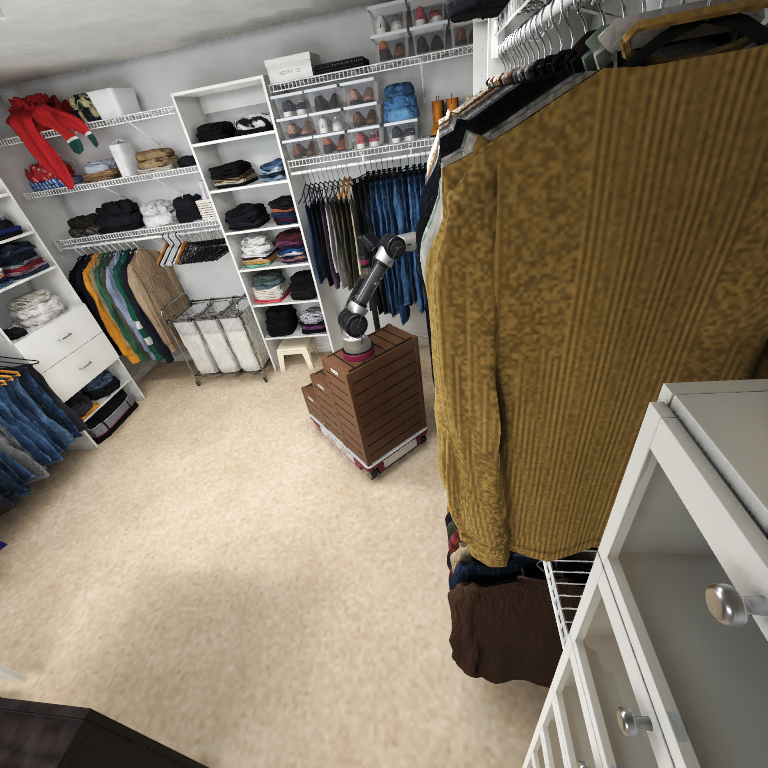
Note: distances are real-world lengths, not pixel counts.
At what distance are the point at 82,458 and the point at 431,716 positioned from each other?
3.139 m

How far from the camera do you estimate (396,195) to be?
8.265ft

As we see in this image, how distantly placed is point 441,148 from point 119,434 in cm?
364.0

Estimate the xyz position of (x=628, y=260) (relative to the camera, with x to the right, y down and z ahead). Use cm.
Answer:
(25.7, -13.0, 39.7)

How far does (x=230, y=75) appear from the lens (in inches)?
102.72

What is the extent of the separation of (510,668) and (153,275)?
3665mm

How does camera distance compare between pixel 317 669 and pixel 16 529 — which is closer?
pixel 317 669

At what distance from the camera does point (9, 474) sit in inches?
93.73

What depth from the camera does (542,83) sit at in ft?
1.690

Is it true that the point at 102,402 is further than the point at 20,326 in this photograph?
Yes

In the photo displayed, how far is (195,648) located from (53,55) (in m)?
3.377

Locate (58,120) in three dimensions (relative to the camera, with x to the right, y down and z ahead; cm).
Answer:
(-222.3, -180.0, 258.3)

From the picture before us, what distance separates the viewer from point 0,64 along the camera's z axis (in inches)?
87.09

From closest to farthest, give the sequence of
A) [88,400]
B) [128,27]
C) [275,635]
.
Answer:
[275,635] → [128,27] → [88,400]

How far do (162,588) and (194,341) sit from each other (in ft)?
6.840

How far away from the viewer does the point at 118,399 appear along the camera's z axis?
339.3cm

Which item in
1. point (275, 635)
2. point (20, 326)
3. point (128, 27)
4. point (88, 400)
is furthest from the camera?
point (88, 400)

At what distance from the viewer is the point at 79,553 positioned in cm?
231.9

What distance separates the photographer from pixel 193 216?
2.942 meters

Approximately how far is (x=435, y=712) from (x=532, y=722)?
1.184ft

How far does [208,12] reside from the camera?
1947 mm

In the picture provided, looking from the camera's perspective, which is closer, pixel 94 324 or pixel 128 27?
pixel 128 27

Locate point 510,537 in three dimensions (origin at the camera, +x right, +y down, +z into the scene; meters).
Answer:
(0.246, 0.299, 0.736)
